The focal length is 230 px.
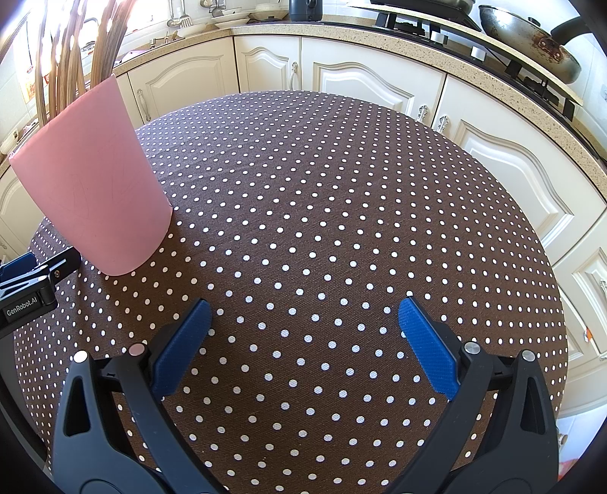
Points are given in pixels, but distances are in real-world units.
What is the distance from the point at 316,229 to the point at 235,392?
0.358 ft

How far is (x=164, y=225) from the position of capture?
14.7 cm

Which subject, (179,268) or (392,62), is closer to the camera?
(179,268)

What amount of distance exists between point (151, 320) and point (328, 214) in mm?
134

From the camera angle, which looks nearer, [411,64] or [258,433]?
[258,433]

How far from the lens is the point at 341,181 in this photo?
0.589 feet

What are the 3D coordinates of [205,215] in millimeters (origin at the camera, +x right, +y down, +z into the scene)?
(-72, -14, 158)

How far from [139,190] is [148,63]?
840 millimetres

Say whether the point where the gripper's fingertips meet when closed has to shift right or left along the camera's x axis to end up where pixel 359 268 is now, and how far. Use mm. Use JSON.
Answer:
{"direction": "right", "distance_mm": 31}

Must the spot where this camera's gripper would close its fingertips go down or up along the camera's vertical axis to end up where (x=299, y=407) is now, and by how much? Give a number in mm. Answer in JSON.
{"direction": "down", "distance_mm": 47}

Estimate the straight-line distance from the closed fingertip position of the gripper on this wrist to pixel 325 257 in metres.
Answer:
0.028

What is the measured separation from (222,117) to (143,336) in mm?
247

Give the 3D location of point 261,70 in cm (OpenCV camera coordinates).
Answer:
(-15.8, -60.3, 69.8)

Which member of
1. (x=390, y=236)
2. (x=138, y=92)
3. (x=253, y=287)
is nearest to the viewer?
(x=253, y=287)

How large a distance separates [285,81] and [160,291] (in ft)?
2.484

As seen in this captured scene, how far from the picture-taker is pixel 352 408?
0.295 feet

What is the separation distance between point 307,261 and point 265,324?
0.045 metres

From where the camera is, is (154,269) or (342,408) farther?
(154,269)

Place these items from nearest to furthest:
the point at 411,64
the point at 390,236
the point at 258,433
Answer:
the point at 258,433 → the point at 390,236 → the point at 411,64

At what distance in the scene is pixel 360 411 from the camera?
0.290 feet

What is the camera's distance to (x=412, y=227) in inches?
6.07

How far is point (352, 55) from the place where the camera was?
0.428 metres

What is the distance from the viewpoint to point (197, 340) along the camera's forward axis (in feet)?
0.307

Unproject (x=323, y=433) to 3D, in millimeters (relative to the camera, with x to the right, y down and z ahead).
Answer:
(9, 96, 82)

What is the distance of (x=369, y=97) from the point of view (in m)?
0.481

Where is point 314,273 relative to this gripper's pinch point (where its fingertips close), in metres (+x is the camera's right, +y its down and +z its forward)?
(0.004, -0.014, 0.004)

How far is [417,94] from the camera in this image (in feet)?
1.260
